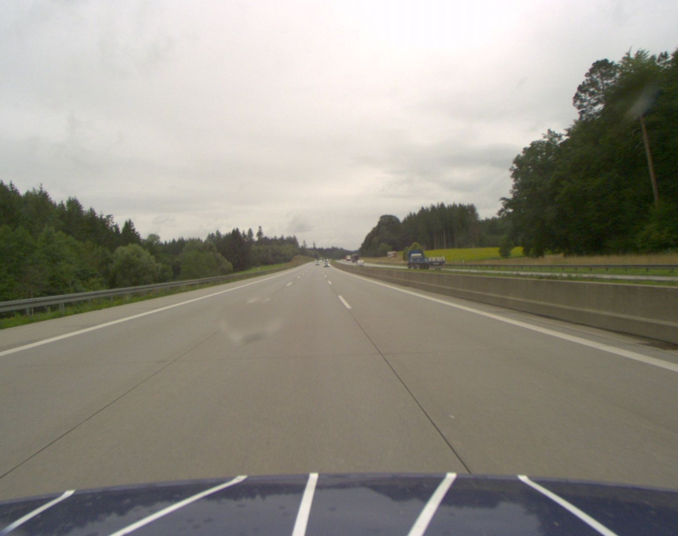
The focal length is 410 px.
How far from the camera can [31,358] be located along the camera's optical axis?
788cm

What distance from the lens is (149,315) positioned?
49.6 ft

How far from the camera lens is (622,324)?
8.49m

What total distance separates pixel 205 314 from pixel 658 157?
68567mm

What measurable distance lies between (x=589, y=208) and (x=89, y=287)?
275ft

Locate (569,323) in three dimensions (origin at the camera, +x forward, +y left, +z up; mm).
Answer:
(10168, -5483, -1338)

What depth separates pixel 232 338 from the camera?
31.3 feet

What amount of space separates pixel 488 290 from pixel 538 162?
77.3 m

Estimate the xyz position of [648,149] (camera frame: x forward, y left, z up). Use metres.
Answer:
(58.35, -41.84, 16.13)

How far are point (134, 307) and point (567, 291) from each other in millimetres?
16795

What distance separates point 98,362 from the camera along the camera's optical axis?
740 cm

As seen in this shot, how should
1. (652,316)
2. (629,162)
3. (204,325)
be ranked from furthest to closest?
(629,162)
(204,325)
(652,316)

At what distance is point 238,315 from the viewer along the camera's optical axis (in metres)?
14.0

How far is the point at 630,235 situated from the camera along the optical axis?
211 feet

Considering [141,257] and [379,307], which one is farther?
[141,257]

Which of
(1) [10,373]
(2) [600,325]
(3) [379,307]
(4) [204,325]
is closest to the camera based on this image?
(1) [10,373]

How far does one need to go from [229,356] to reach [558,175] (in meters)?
79.2

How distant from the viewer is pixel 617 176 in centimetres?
6369

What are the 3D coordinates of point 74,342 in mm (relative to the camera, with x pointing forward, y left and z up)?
(9458, 6438, -1819)

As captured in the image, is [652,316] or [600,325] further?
[600,325]

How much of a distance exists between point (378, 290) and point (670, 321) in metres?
17.0

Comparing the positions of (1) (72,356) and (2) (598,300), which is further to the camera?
(2) (598,300)

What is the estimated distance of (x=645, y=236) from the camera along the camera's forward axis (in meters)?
59.9
